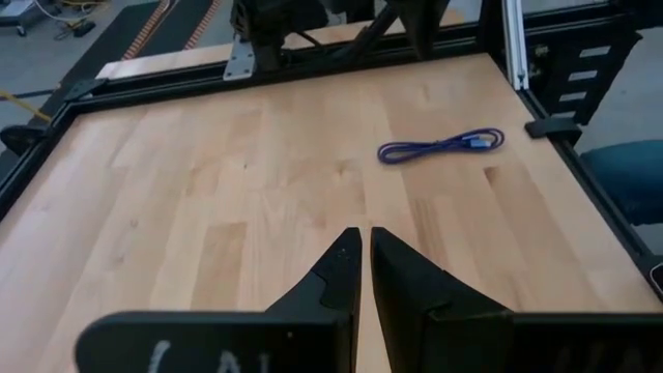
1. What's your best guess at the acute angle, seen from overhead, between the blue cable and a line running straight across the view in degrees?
5 deg
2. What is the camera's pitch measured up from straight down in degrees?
41 deg
